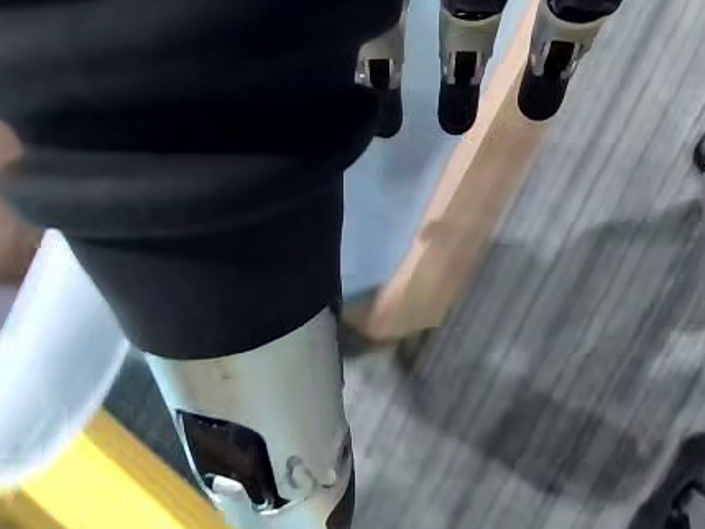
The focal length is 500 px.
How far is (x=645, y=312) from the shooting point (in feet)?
1.678

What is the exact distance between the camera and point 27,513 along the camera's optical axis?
0.537m

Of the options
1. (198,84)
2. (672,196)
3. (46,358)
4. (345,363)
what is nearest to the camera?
(198,84)

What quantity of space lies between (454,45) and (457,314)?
48.0 centimetres

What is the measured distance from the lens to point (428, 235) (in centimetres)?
44.6

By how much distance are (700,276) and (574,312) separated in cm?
13.0

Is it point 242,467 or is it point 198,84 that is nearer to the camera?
point 198,84

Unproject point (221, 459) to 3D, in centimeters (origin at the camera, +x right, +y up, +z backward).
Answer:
(-1.8, -2.6, -7.2)

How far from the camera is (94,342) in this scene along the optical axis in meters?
0.130

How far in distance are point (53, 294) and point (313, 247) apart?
0.088 meters

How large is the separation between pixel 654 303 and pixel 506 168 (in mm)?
213

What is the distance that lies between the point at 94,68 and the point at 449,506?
2.100 ft

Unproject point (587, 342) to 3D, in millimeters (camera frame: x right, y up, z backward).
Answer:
(258, -85, -535)

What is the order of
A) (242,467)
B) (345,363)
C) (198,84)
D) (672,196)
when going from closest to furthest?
(198,84) → (242,467) → (672,196) → (345,363)

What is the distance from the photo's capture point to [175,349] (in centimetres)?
6.3

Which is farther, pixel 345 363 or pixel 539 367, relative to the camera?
pixel 345 363

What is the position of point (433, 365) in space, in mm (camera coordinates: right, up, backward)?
(98, -121, -607)

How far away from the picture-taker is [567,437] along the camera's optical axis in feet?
1.776

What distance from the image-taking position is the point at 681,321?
0.497 m

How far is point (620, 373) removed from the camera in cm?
52.1

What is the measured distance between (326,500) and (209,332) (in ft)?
0.119

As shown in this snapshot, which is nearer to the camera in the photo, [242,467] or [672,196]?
[242,467]

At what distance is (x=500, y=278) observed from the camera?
0.575m
